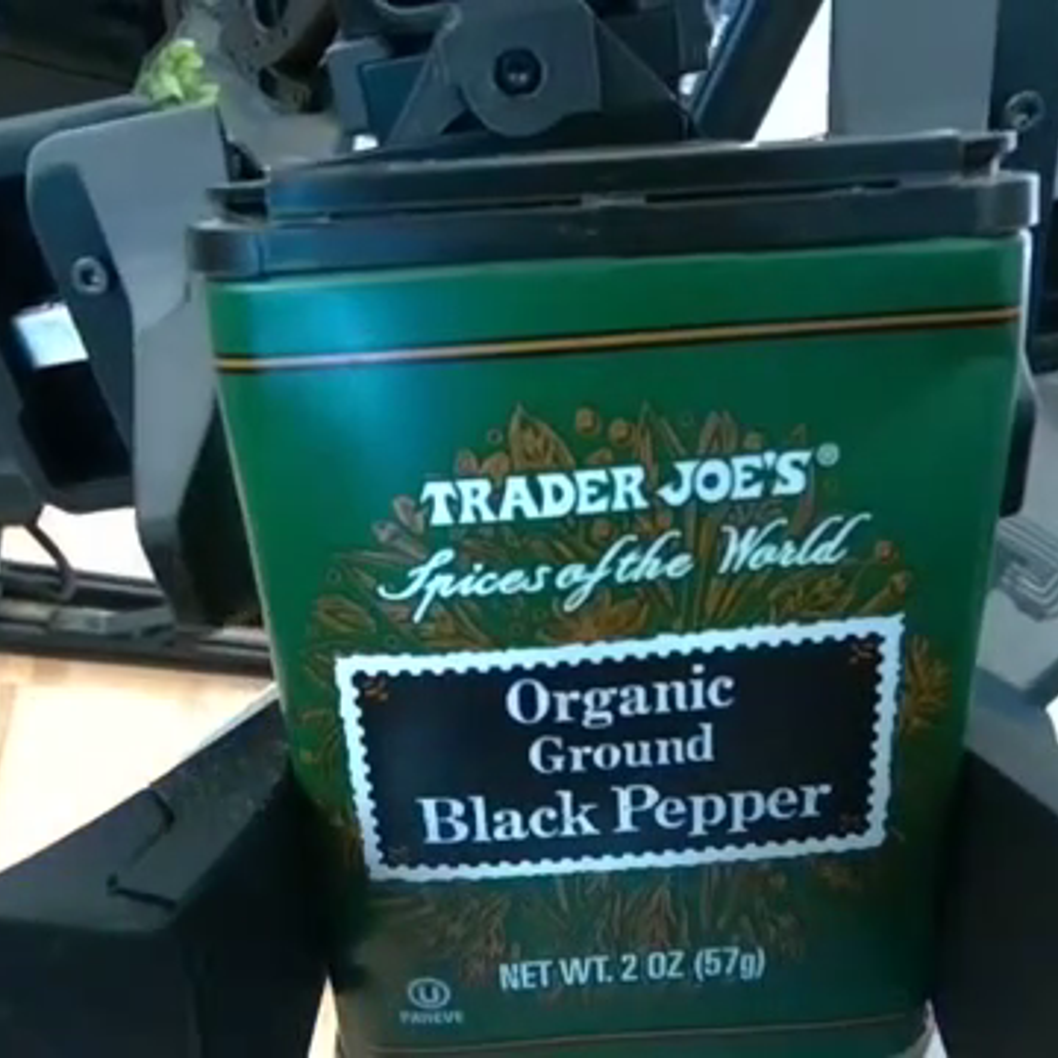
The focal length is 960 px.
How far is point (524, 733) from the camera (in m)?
0.072
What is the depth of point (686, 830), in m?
0.074
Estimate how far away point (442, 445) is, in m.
0.065
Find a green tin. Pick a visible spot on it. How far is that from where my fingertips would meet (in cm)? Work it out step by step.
Where the fingertips would meet: pixel (602, 705), depth ≈ 11.0 cm
Green tin: pixel (618, 380), depth ≈ 6.3 cm
Forward = object depth - fingertip depth = 6.3 - 11.0 = -4.7 cm
Right of the fingertips ≈ -0.3 cm
Down from the fingertips ≈ -2.9 cm
Total distance = √(forward² + right² + down²) = √((-4.7)² + (-0.3)² + (-2.9)²) = 5.5 cm
